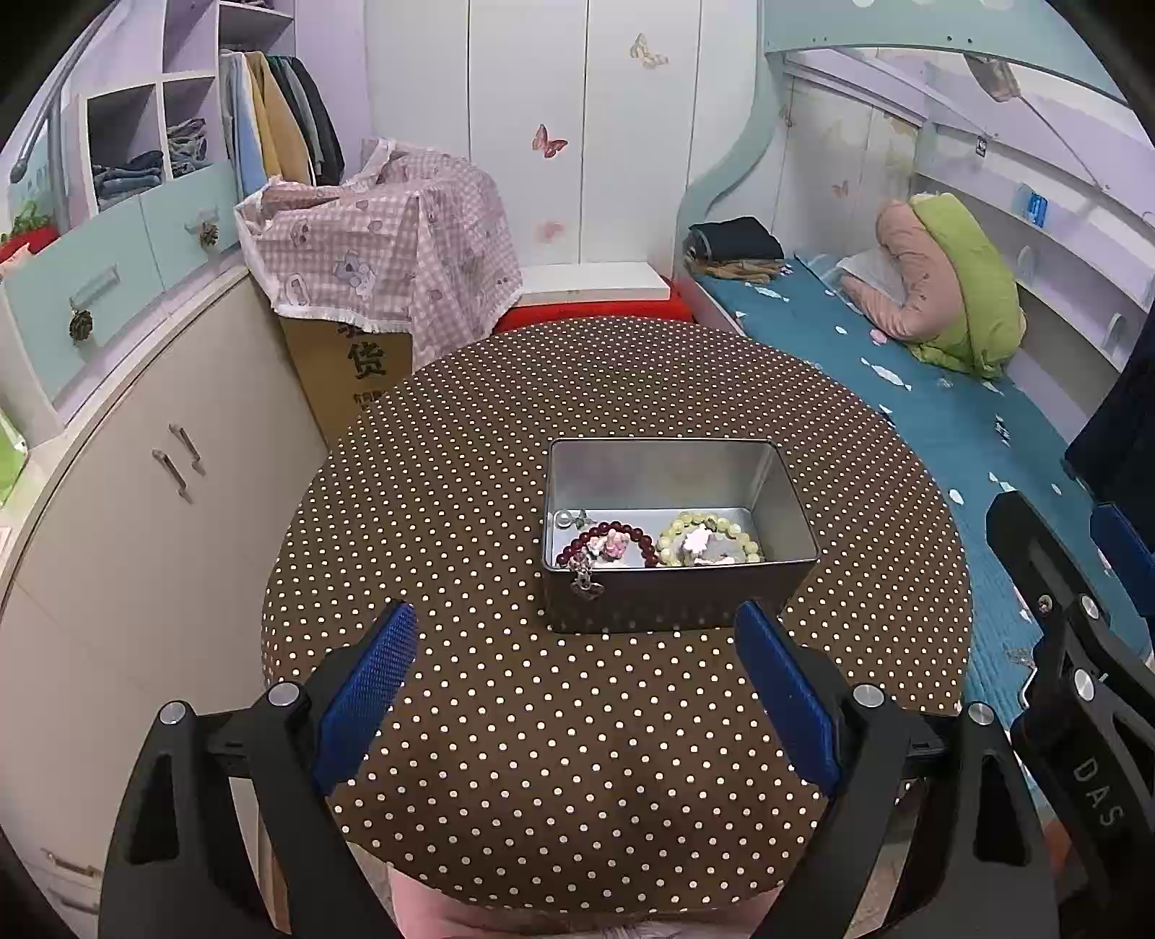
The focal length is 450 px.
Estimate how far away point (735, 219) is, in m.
1.429
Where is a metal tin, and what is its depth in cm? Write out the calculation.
Position in the image: (632, 480)
Edges: (680, 438), (680, 628)
Size in the image = 628 − 438 = 190 px
Physical size ≈ 11.4 cm
Depth = focal length × physical size ÷ size in the image = 450 × 11.4 ÷ 190 = 27.0 cm
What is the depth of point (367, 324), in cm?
85.6
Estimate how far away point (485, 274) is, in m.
1.243
